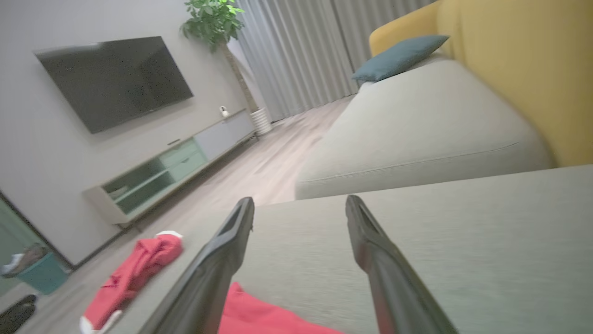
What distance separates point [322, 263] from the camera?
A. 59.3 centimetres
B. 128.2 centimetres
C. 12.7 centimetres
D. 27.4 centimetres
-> D.
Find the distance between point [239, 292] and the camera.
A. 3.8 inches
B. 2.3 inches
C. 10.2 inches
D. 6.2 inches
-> C.
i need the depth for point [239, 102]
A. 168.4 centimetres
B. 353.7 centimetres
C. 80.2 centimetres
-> B.
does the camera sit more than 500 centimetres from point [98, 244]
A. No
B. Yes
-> A.
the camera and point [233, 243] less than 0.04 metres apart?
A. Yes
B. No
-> B.
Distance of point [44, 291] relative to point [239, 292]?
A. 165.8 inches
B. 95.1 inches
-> B.
